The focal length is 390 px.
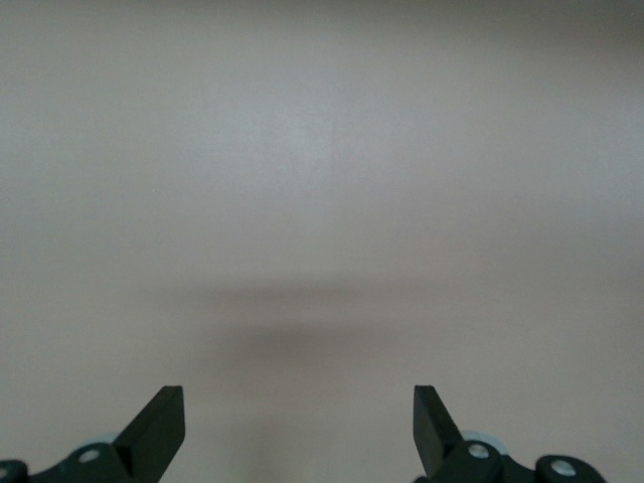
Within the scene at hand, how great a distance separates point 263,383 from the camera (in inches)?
24.03

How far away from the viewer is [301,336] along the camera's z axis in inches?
23.57

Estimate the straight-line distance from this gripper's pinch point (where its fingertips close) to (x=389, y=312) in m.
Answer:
0.451

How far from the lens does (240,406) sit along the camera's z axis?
614 millimetres

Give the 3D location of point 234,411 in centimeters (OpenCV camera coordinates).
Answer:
(-14.3, 26.1, 61.4)

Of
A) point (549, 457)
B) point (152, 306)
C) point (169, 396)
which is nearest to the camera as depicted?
point (549, 457)

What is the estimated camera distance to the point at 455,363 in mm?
617

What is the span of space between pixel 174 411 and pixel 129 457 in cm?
3.2

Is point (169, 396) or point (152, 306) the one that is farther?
point (152, 306)

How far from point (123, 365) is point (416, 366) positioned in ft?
1.491

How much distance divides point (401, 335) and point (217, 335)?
0.284m

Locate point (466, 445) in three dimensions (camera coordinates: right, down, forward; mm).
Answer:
(40, 56, 109)

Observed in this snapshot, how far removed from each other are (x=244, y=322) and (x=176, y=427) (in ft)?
1.492

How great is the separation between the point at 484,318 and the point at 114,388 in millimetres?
587

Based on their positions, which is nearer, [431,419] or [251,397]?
[431,419]

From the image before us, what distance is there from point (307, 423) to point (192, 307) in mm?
260

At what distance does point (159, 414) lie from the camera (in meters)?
0.129

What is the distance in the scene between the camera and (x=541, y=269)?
60.6cm

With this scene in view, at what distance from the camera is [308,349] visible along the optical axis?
605mm

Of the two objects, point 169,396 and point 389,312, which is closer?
point 169,396

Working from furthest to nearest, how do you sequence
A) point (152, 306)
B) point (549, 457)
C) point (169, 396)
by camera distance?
1. point (152, 306)
2. point (169, 396)
3. point (549, 457)

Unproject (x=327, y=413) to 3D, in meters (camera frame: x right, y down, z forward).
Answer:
(0.004, 0.268, 0.623)

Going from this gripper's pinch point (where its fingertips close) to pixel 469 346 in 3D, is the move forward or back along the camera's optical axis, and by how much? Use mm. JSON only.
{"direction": "forward", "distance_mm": 452}

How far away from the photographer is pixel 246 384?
60.9cm

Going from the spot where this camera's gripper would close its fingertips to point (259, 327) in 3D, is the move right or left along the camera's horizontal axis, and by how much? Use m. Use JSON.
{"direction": "left", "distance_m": 0.090}

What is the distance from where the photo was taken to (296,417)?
24.44 inches

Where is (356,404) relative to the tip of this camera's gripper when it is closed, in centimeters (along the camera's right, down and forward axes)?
(6.1, 19.1, 45.9)
